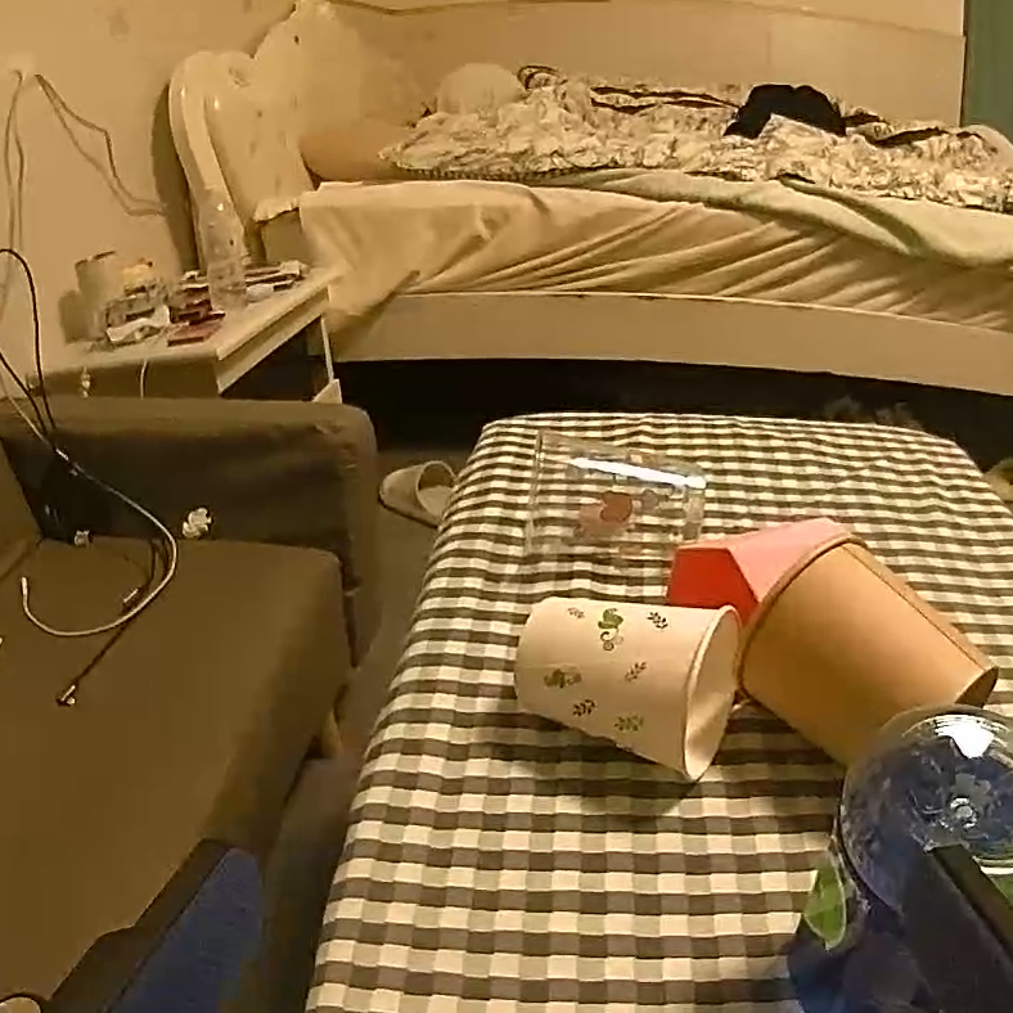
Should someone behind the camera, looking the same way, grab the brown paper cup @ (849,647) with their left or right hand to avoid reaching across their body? right
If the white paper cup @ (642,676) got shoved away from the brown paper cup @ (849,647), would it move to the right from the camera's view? no
